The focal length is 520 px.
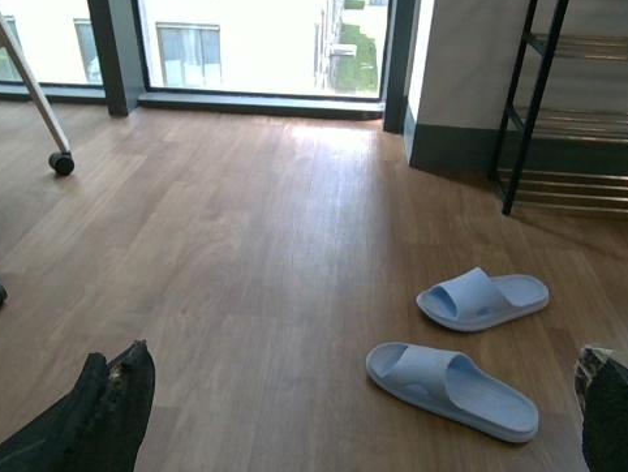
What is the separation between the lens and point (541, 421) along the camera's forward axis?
26.99 inches

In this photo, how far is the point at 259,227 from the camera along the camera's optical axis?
3.622ft

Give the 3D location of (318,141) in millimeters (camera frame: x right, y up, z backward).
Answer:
(13, 276, -1531)

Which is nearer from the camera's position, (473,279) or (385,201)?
(473,279)

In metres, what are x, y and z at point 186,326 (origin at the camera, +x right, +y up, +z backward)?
(-0.205, -0.146, -0.833)

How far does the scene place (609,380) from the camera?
0.089 meters

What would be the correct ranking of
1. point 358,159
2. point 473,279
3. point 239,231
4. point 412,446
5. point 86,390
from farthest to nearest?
point 358,159, point 239,231, point 473,279, point 412,446, point 86,390

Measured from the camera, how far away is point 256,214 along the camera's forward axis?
1.155 m

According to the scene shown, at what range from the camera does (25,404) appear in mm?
695

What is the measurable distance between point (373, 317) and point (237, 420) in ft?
0.937

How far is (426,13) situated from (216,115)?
2.547 ft

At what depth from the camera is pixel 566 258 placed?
100.4cm

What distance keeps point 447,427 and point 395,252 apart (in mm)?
410

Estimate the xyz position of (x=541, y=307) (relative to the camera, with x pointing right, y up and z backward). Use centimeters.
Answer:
(37.8, -11.8, -85.8)

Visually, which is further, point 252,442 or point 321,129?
point 321,129

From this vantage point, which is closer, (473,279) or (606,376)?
(606,376)

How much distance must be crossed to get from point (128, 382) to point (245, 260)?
920mm

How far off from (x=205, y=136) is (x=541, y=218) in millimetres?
969

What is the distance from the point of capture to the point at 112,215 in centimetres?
114.7

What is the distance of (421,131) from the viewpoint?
133.2 cm

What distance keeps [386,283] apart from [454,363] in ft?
0.810

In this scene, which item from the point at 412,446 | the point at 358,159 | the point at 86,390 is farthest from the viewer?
the point at 358,159

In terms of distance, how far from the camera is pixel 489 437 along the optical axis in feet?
2.186
